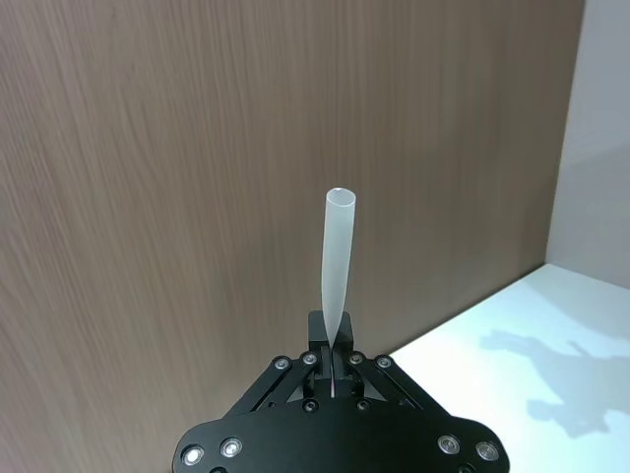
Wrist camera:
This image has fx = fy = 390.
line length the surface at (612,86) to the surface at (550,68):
10.1 cm
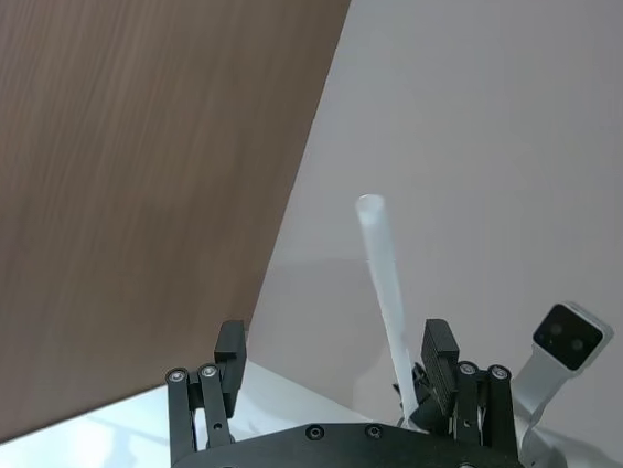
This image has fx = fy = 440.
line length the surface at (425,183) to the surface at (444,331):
63.2 cm
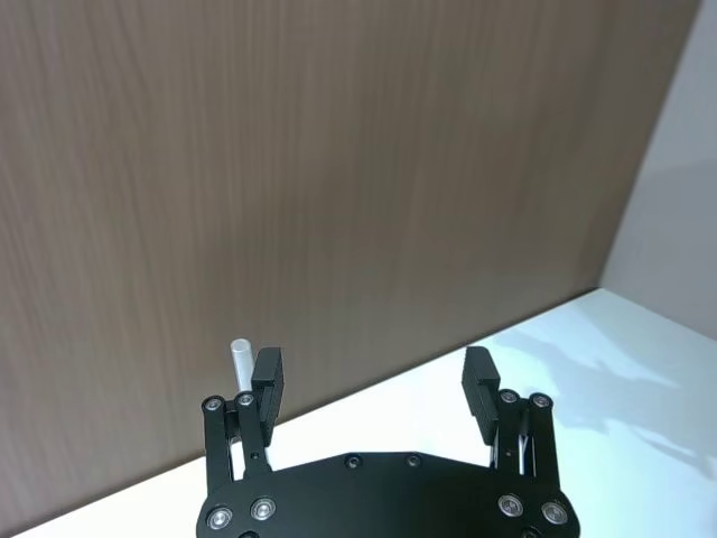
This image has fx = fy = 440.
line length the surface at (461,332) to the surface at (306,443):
25.0 cm
